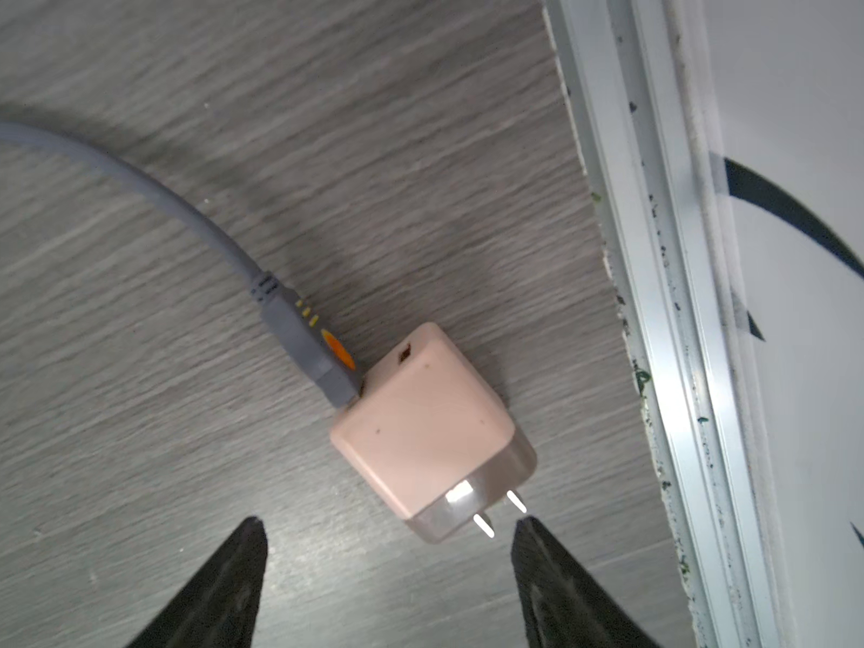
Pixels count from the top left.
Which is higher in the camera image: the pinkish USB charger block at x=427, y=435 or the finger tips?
The pinkish USB charger block at x=427, y=435
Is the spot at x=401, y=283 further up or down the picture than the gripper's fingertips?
Up
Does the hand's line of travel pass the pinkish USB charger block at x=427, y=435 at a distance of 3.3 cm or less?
Yes
